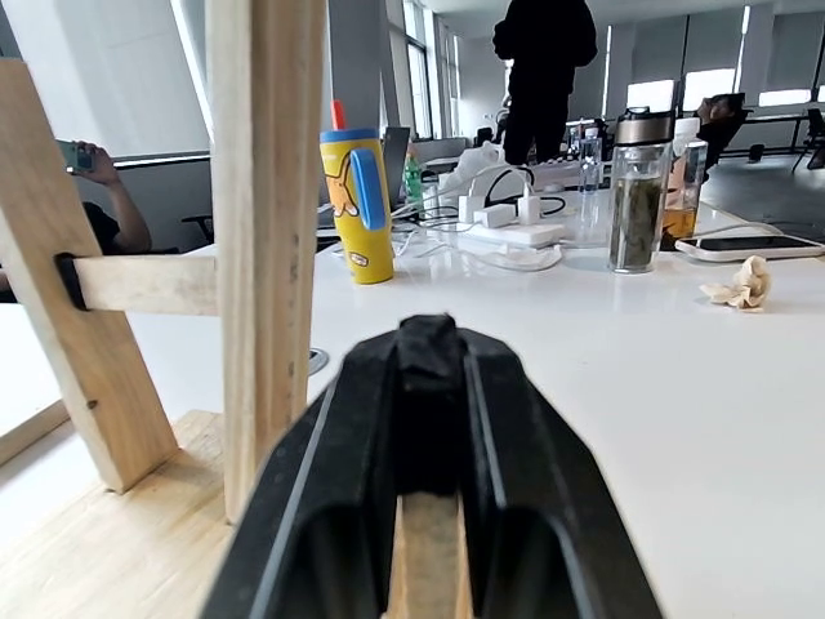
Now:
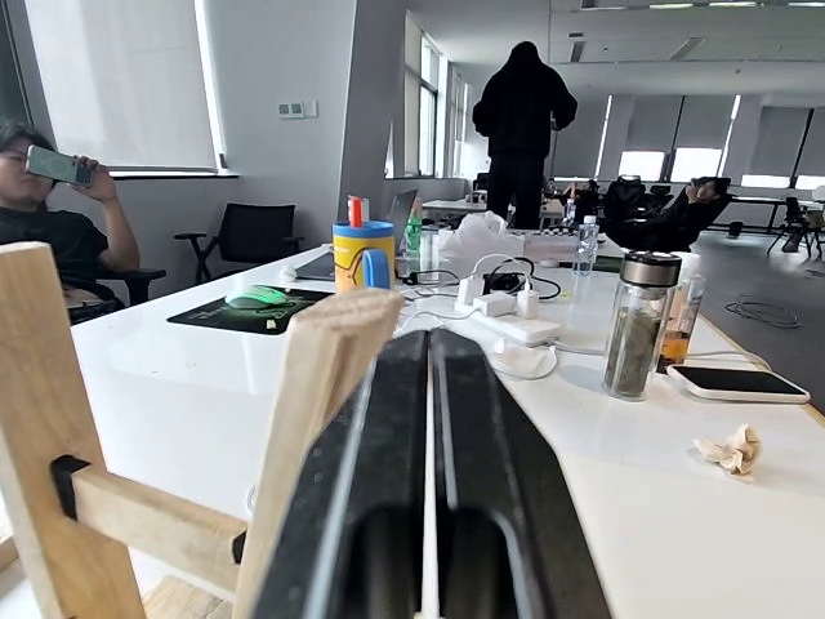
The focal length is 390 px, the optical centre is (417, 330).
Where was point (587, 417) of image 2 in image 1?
[591, 288]
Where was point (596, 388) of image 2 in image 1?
[601, 269]
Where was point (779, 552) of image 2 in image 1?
[790, 357]
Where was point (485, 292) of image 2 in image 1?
[485, 206]
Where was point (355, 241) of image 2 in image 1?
[341, 145]
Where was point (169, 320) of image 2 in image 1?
hidden
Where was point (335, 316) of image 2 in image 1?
moved
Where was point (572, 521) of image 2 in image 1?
on the gripper
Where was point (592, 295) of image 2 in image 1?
[598, 207]
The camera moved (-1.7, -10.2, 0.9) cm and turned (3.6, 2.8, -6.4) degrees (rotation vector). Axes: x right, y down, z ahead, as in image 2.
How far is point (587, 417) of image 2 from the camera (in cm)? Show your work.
Same point in image 1: (591, 288)
Lens distortion: small
Without the rotation = (591, 288) rotated by (-3.6, -2.8, 6.4) degrees = (570, 331)
Disparity in y = 331 - 417 = -86 px
Pixels from centre = 331 - 330 = 1 px
Depth = (focal length × move down - pixels from centre × move ahead) / disparity = (390 × (-10.2) - 1 × 0.9) / (-86) = (-3978 - 0.9) / (-86) = -3978.9 / (-86) = 46.3 cm
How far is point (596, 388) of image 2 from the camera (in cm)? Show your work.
Same point in image 1: (601, 269)
Lens distortion: small
Without the rotation = (601, 269) rotated by (-3.6, -2.8, 6.4) degrees = (581, 314)
Disparity in y = 314 - 388 = -74 px
Pixels from centre = 314 - 330 = -16 px
Depth = (focal length × move down - pixels from centre × move ahead) / disparity = (390 × (-10.2) - (-16) × 0.9) / (-74) = (-3978 - (-14.4)) / (-74) = -3963.6 / (-74) = 53.6 cm
